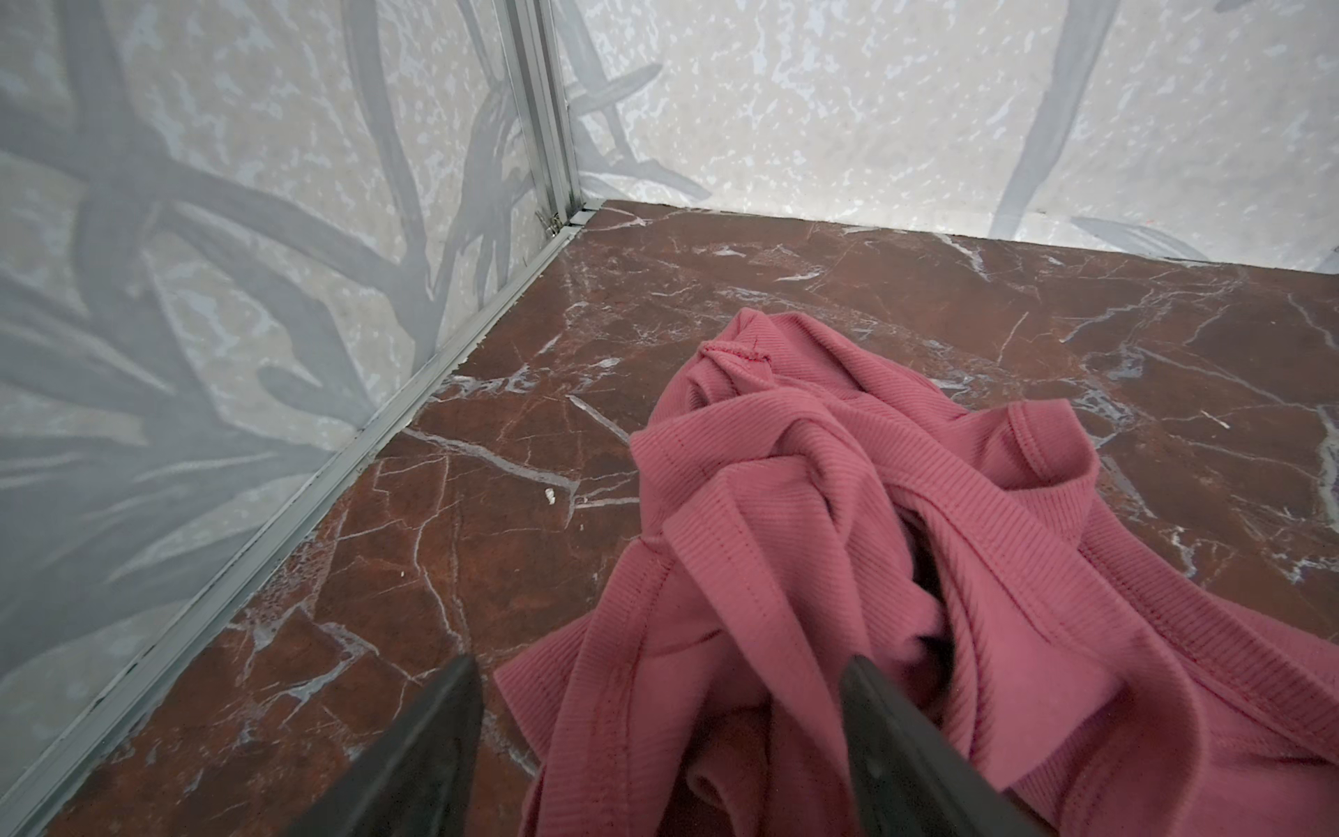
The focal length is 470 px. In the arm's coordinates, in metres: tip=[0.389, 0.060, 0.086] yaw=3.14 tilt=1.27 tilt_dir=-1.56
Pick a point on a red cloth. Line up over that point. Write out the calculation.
Red cloth: at (1127, 699)
Spot straight below the gripper: (669, 738)
Gap right in the picture ≈ 0.122 m
Gap up in the picture ≈ 0.008 m
Picture right, in the arm's axes = (cos(yaw), sin(yaw)) = (cos(3.14), sin(3.14)) = (-1.000, 0.002)
Picture up, in the arm's axes = (-sin(yaw), cos(yaw)) = (-0.002, -1.000)
Move = gap right × picture right + gap up × picture up = 0.122 × (-1.000, 0.002) + 0.008 × (-0.002, -1.000) = (-0.122, -0.008) m
Target = tip + move = (0.389, 0.060) + (-0.122, -0.008) = (0.267, 0.052) m
Distance to move = √((-0.122)² + (-0.008)²) = 0.122 m
Lined up to begin with (within 0.02 m)? 0.122 ≥ 0.02, so no
